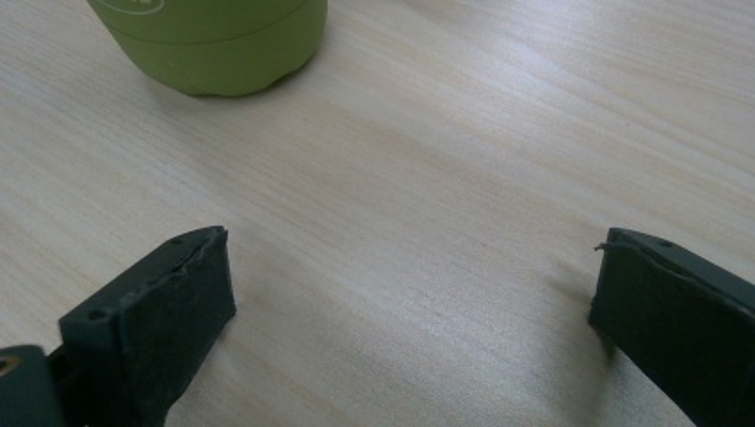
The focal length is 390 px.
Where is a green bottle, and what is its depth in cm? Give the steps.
Pixel: (212, 47)
Opposite edges: (121, 48), (316, 48)
Size in the image = 316 − 121 = 195 px
Physical size ≈ 5.7 cm
Depth = focal length × physical size / size in the image = 390 × 5.7 / 195 = 11.4 cm
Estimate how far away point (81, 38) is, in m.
0.144
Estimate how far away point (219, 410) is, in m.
0.088
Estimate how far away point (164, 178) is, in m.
0.116
